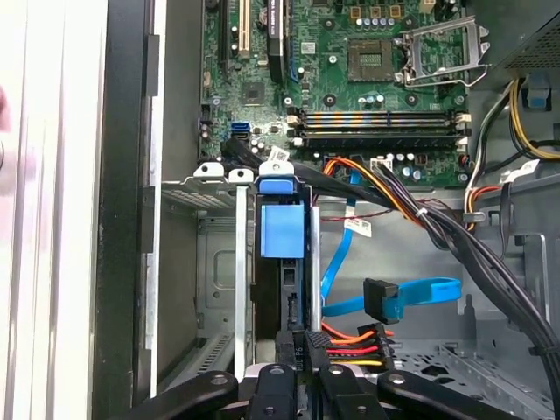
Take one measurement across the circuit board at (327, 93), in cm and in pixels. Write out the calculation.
True size ≈ 24.3 cm
Endpoints: (202, 93), (465, 93)
Size in pixels = 465 − 202 = 263 px
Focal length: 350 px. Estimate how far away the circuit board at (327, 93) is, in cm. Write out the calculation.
Distance = focal length × true size / size in pixels = 350 × 24.3 / 263 = 32.3 cm
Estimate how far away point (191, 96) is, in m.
0.290
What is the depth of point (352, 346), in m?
0.170
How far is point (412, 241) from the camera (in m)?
0.326
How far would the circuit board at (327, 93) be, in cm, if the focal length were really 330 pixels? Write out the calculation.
Distance = focal length × true size / size in pixels = 330 × 24.3 / 263 = 30.5 cm
